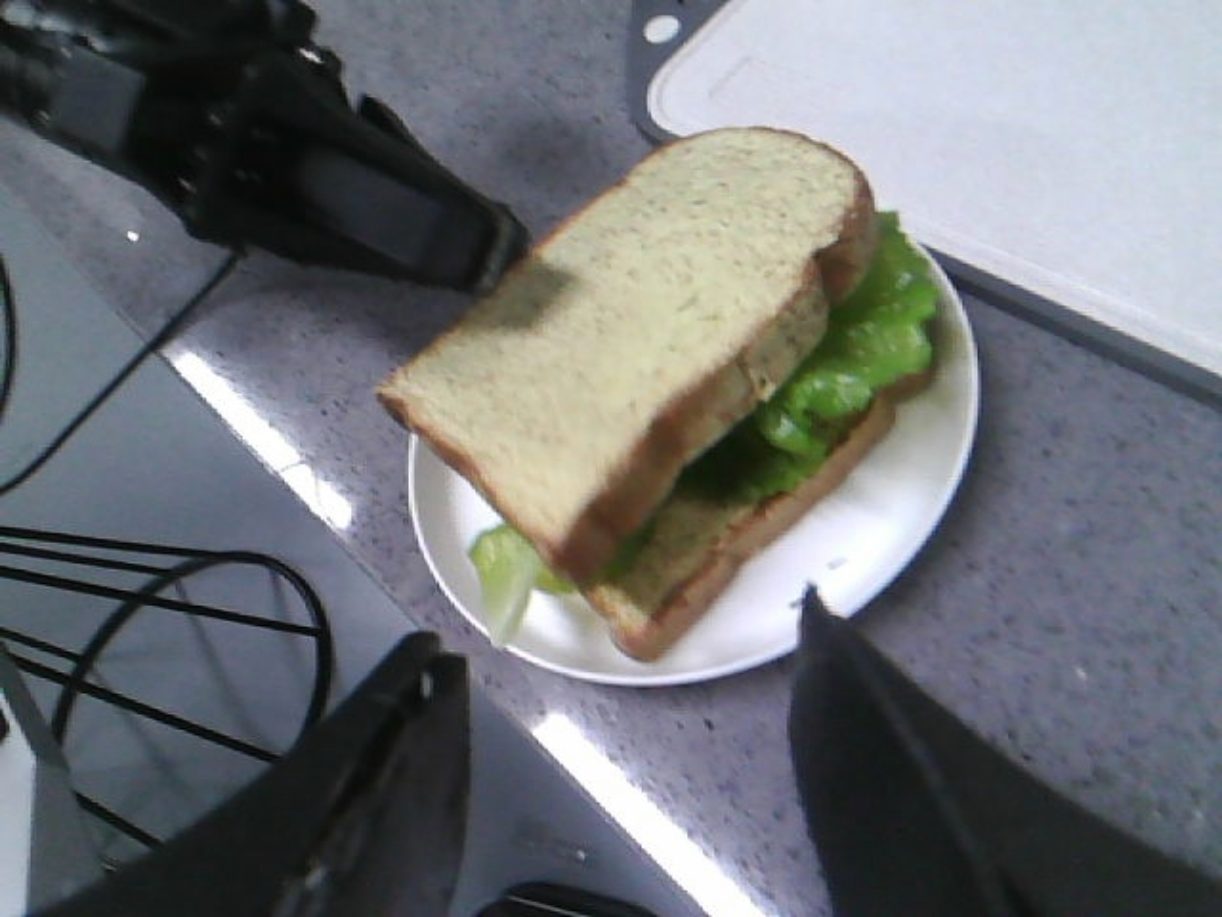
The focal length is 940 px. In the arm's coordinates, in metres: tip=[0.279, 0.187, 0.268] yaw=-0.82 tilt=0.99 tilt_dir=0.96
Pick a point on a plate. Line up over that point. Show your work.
Plate: at (850, 545)
Spot straight below the gripper: (824, 887)
Offset right in the picture ≈ 0.022 m
Offset up in the picture ≈ 0.086 m
Picture right, in the arm's axes = (cos(yaw), sin(yaw)) = (cos(-0.82), sin(-0.82)) = (0.682, -0.731)
Picture up, in the arm's axes = (-sin(yaw), cos(yaw)) = (0.731, 0.682)
Move = offset right × picture right + offset up × picture up = 0.022 × (0.682, -0.731) + 0.086 × (0.731, 0.682) = (0.078, 0.043) m
Target = tip + move = (0.279, 0.187) + (0.078, 0.043) = (0.357, 0.230) m
Distance to move = √(0.078² + 0.043²) = 0.089 m
Lined up before moving (within 0.02 m)? 0.089 ≥ 0.02, so no
